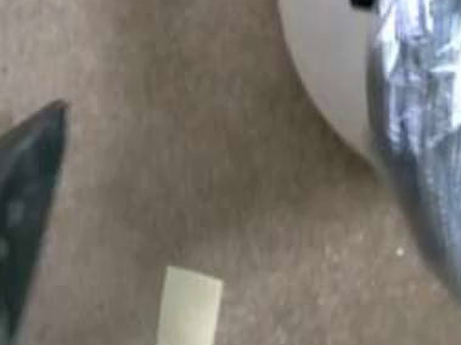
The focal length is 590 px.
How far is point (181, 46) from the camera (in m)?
0.400
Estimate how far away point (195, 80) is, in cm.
39.4
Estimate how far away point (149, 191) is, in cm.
37.7
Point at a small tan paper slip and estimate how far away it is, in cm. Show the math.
Position in the image: (189, 315)
Endpoints: (159, 311), (217, 321)
Apparent span = √((217 − 159)² + (321 − 311)²) = 59 px
Actual span ≈ 3.6 cm
Distance = focal length × actual span / apparent span = 590 × 3.6 / 59 = 36.0 cm
